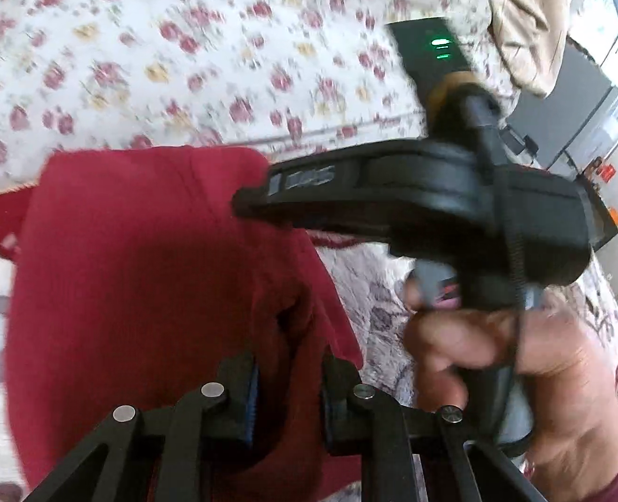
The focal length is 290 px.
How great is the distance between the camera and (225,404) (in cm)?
6.8

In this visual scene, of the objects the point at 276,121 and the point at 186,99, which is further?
the point at 276,121

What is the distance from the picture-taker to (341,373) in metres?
0.089

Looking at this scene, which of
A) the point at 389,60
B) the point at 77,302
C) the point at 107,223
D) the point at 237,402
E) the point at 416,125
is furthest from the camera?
the point at 416,125

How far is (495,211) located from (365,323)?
0.576ft

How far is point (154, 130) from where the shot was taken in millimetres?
251

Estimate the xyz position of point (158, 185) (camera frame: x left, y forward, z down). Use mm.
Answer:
(84, 146, -38)

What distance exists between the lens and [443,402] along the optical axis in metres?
0.083

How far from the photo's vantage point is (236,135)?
0.295 metres

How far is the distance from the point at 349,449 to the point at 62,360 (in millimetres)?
114

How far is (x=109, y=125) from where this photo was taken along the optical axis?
22.5 centimetres

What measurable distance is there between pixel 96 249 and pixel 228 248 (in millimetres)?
68

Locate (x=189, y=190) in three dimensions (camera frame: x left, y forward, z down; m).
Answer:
(0.066, 0.151, -0.034)

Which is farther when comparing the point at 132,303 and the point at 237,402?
the point at 132,303

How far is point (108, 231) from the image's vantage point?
0.120 meters

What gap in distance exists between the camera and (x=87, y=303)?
10.0cm

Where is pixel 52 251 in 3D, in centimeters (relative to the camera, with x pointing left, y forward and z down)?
(12.8, 10.3, -0.2)

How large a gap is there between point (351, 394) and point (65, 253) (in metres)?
0.142

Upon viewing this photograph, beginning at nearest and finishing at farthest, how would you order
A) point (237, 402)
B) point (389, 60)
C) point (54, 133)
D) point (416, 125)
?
point (237, 402), point (54, 133), point (389, 60), point (416, 125)

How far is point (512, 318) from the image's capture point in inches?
3.00

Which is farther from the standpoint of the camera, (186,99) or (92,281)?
(186,99)

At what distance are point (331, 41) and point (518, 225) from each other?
0.368m

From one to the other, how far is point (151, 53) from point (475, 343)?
13.44 inches
